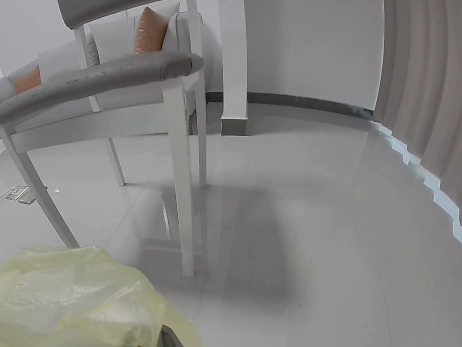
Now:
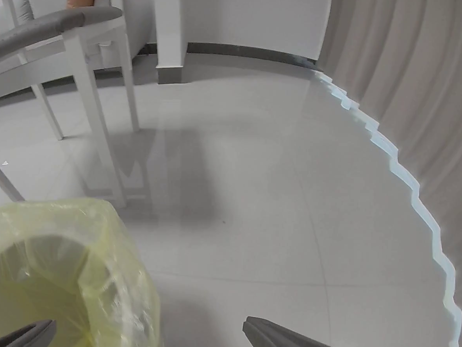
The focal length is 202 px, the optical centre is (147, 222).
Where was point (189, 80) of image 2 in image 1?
[253, 133]
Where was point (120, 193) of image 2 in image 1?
[190, 262]
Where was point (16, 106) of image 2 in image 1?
[80, 143]
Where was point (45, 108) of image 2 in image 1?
[109, 148]
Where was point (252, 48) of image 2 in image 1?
[311, 99]
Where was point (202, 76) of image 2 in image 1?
[265, 129]
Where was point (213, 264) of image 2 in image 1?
out of view
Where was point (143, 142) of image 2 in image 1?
[211, 200]
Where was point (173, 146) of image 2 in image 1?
[243, 208]
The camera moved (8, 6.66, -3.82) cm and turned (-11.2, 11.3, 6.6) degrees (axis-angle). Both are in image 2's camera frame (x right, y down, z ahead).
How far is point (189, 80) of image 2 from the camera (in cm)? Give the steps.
Match in image 1: (253, 133)
Lens distortion: too large to triangulate
Depth by eye ≈ 100.8 cm
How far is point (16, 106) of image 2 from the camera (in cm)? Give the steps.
Match in image 1: (80, 143)
Lens distortion: too large to triangulate
Depth by eye ≈ 115.1 cm
